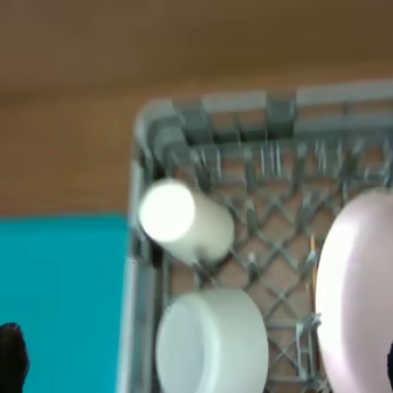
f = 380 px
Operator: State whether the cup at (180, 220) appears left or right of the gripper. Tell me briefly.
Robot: Easy: left.
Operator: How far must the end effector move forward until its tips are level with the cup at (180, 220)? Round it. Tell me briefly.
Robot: About 23 cm along the axis.
